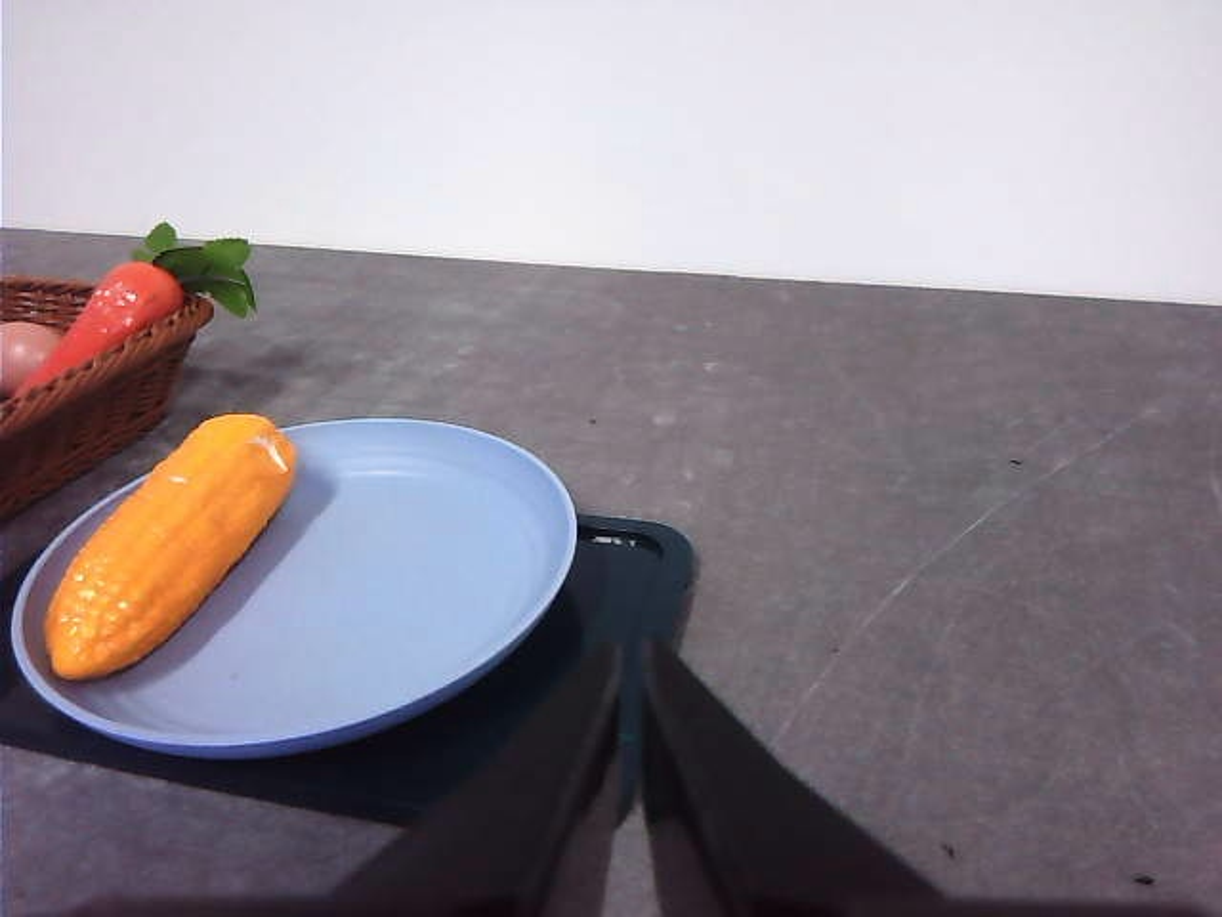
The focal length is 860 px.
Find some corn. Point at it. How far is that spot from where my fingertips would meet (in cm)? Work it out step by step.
Where the fingertips would meet: at (633, 662), depth ≈ 12.3 cm
Corn: at (172, 541), depth ≈ 30.8 cm
Ahead = object depth - fingertip depth = 30.8 - 12.3 = 18.5 cm
Right of the fingertips ≈ -16.3 cm
Down from the fingertips ≈ 0.1 cm
Straight-line distance = √(ahead² + right² + down²) = √(18.5² + (-16.3)² + 0.1²) = 24.7 cm
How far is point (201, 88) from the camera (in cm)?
73.0
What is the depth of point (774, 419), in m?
0.492
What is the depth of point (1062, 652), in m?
0.322
